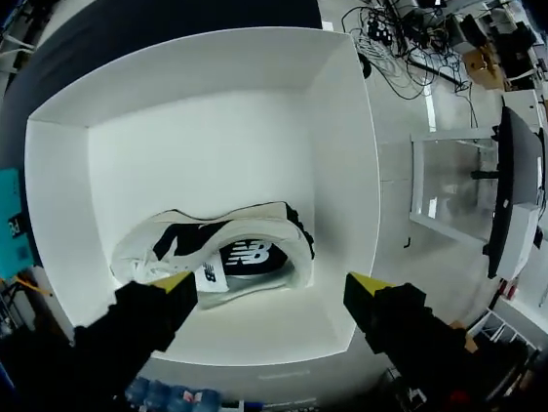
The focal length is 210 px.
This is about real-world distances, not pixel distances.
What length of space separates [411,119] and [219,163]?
1338 millimetres

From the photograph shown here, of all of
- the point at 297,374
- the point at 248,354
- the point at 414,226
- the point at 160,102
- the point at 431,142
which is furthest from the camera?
the point at 297,374

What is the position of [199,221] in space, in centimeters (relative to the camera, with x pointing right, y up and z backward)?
(-9.9, -2.0, -26.1)

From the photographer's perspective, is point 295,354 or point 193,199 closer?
point 295,354

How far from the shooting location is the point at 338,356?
143.5 centimetres

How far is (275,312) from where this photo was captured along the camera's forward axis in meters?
0.253

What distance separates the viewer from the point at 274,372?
141.1cm

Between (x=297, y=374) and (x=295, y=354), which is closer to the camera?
(x=295, y=354)

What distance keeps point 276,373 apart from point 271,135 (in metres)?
1.992

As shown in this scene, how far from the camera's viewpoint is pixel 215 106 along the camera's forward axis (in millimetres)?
244

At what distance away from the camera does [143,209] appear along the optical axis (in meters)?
0.261

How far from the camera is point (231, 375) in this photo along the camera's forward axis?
1388mm

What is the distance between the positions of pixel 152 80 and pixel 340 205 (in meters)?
0.238

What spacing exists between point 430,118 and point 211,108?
4.933 ft

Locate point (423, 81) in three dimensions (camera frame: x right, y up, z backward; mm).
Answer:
(1075, 874, -962)

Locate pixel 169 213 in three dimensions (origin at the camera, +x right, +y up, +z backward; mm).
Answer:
(-146, -11, -260)

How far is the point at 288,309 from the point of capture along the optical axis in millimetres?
261

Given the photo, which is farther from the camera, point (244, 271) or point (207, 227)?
point (244, 271)

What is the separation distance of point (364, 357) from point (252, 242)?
214.8cm

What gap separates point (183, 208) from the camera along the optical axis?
26.7cm

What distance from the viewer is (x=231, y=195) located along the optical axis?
26.9 cm

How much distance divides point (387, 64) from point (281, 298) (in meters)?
1.417

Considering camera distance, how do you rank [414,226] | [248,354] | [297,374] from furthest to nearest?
[297,374] → [414,226] → [248,354]
